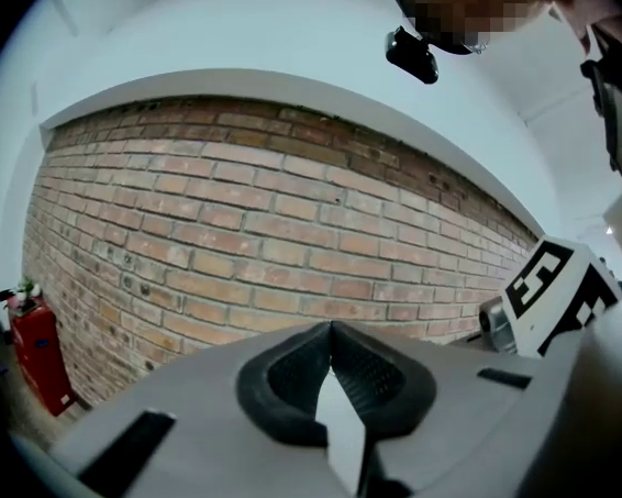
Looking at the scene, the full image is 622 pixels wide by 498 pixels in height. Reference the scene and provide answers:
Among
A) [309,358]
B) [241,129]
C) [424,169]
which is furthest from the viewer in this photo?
[424,169]

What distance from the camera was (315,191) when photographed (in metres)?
0.41

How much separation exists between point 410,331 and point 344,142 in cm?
61.1

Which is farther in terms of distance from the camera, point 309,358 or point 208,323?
point 208,323

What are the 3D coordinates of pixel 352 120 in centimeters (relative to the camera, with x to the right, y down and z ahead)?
(11.0, -36.6, 38.6)

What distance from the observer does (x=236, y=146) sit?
0.39 metres

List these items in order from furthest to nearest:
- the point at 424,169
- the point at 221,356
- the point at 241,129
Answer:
the point at 424,169 > the point at 241,129 > the point at 221,356

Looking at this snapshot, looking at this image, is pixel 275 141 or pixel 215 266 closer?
pixel 215 266

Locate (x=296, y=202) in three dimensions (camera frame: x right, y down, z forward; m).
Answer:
(-0.038, -0.115, 0.406)

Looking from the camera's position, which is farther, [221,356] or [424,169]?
[424,169]

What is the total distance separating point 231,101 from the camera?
0.39m

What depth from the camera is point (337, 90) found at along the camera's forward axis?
0.30 metres

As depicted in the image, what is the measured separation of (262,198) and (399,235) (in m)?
0.39

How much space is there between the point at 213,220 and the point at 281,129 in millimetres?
312

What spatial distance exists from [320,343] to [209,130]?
579 millimetres

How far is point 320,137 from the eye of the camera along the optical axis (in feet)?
1.38

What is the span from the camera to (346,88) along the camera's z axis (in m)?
0.29

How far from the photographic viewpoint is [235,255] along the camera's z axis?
38.3cm

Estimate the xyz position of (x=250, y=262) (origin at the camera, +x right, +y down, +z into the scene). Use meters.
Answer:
(-0.144, 0.032, 0.385)

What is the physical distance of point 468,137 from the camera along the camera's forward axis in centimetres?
33.9

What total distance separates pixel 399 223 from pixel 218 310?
0.54 metres

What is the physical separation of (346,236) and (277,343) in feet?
1.20

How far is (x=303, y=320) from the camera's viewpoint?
39.2cm
